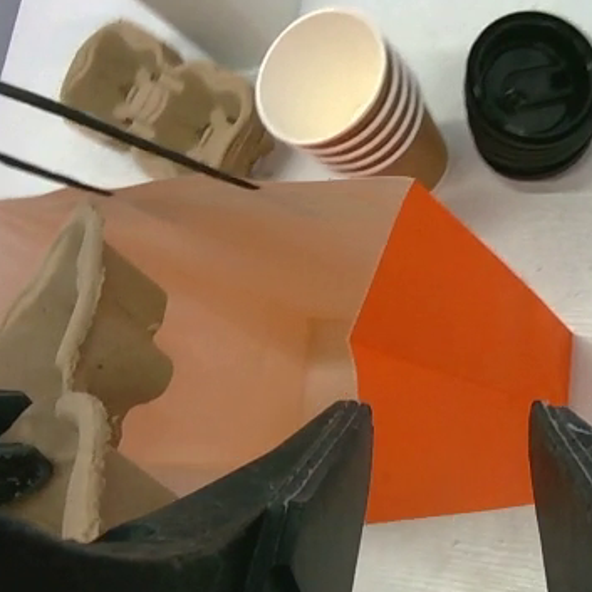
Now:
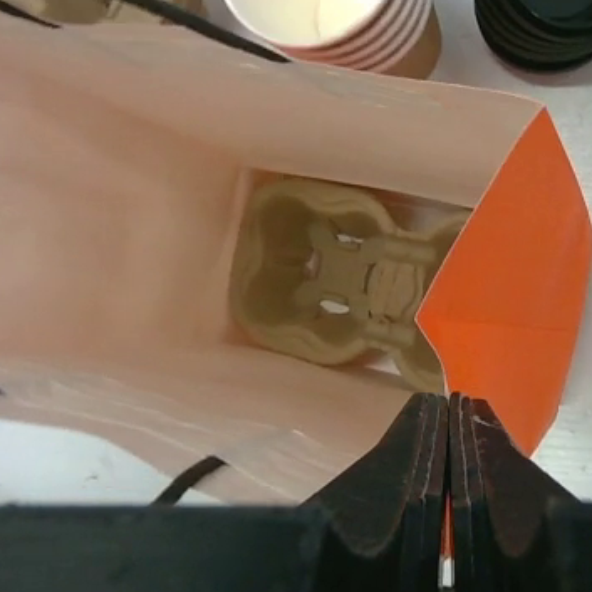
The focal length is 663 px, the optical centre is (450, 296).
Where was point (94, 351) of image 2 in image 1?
hidden
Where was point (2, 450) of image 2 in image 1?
hidden
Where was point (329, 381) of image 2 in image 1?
hidden
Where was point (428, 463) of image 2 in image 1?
on the gripper
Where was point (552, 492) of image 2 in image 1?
on the gripper
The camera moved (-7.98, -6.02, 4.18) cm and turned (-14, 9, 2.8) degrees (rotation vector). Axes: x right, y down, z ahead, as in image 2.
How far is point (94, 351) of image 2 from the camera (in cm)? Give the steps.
In image 1: hidden, so can't triangulate
Estimated depth ≈ 30.1 cm
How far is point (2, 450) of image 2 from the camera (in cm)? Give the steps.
In image 1: hidden, so can't triangulate
Estimated depth ≈ 49.9 cm
